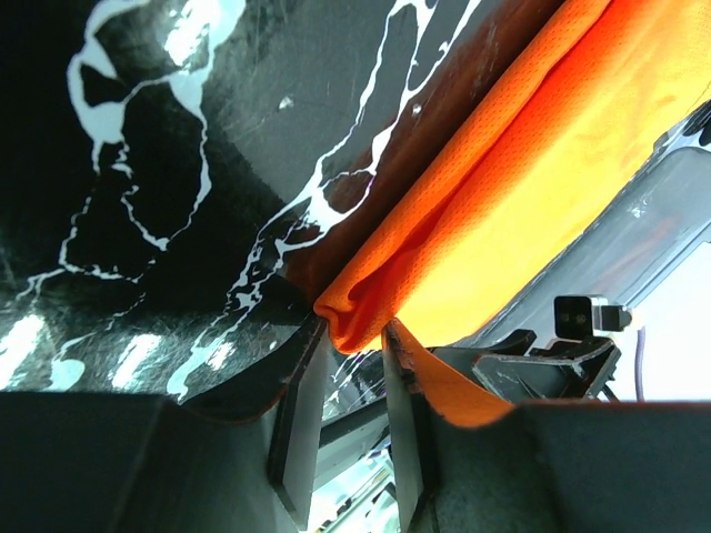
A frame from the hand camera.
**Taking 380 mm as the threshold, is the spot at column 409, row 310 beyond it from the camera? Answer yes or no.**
no

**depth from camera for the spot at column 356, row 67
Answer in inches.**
3.2

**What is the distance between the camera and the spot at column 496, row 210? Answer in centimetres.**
12.3

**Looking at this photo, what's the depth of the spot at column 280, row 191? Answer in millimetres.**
90

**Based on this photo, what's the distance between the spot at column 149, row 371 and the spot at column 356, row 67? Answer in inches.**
3.2

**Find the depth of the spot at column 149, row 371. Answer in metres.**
0.103

